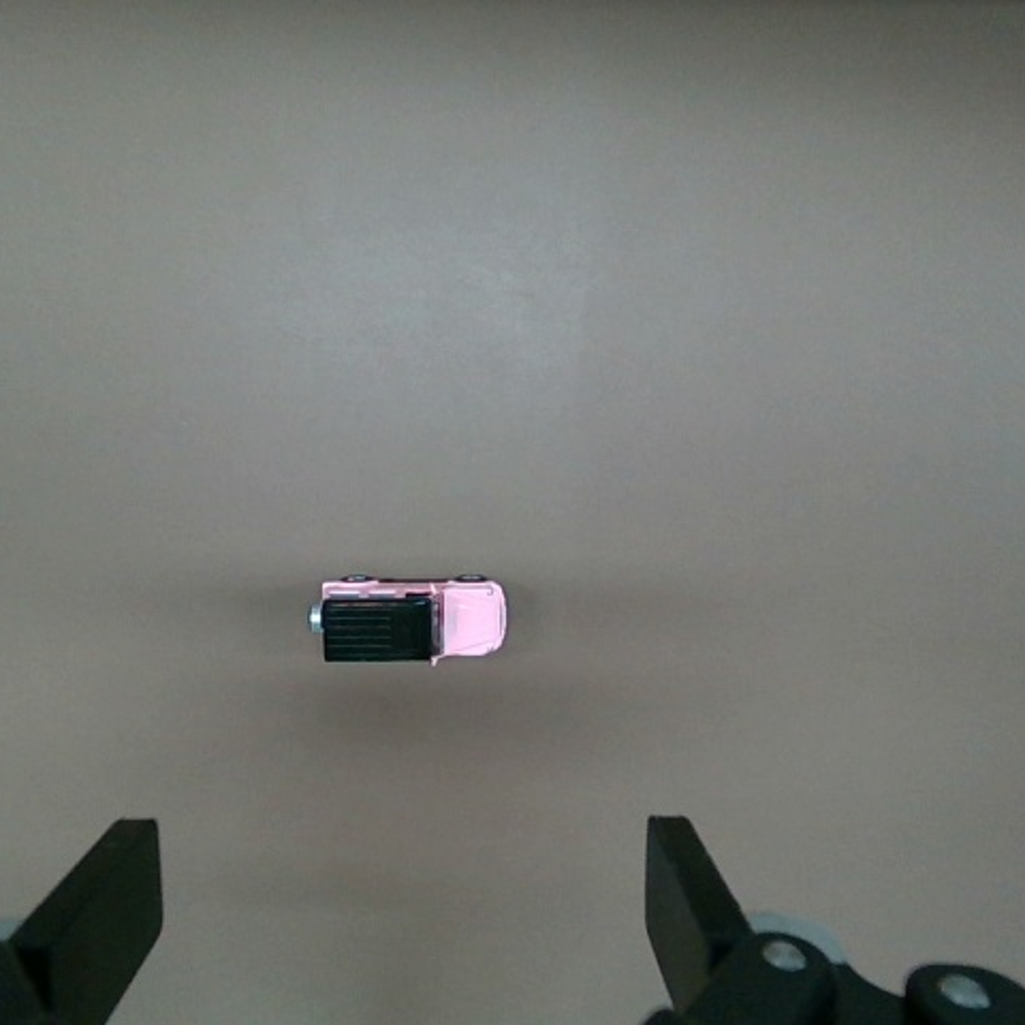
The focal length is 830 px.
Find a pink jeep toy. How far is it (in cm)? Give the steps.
Position in the image: (368, 618)
Opposite edges: (310, 619), (505, 619)
Size in the image = 505 - 310 = 195 px
True size ≈ 13.0 cm
Distance from the camera = focal length · true size / size in the image = 830 · 13.0 / 195 = 55.3 cm
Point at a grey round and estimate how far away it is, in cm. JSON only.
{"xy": [959, 991], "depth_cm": 9.4}
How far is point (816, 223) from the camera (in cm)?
56.6
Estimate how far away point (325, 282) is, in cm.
56.8
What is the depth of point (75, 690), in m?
0.600
